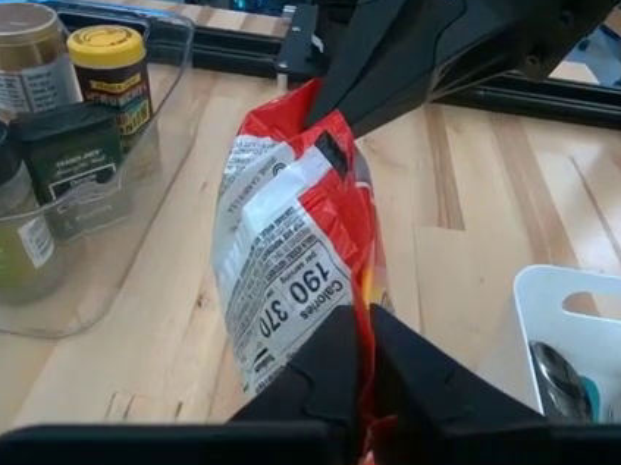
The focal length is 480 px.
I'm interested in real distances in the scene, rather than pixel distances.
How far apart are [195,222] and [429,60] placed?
27.4 cm

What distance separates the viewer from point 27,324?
28.9 centimetres

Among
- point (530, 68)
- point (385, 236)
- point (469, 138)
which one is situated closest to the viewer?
point (530, 68)

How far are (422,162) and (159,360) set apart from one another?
0.304 m

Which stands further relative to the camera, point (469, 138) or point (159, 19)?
point (469, 138)

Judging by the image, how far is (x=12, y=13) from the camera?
333 millimetres

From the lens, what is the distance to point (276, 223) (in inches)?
4.72

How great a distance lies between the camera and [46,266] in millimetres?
293

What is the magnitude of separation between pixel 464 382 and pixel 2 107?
0.388 m

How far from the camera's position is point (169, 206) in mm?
380

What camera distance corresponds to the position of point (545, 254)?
0.383 metres

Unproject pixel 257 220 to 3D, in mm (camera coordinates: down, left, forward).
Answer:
(-3, 14, 123)

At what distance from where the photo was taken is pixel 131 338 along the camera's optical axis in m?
0.291

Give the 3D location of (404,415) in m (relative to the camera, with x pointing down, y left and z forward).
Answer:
(0.027, -0.014, 0.070)

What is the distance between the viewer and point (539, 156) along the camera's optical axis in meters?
0.493

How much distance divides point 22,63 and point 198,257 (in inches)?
7.02

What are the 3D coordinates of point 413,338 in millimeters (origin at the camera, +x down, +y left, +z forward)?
(19, -19, 85)

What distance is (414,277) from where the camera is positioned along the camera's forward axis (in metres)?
0.350

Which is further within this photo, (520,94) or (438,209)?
(520,94)

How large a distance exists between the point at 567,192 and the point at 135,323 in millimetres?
398

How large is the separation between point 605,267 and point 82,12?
0.482m

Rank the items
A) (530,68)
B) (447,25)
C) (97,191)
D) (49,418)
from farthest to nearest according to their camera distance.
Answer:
(97,191) → (49,418) → (530,68) → (447,25)

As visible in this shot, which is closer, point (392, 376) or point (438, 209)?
point (392, 376)
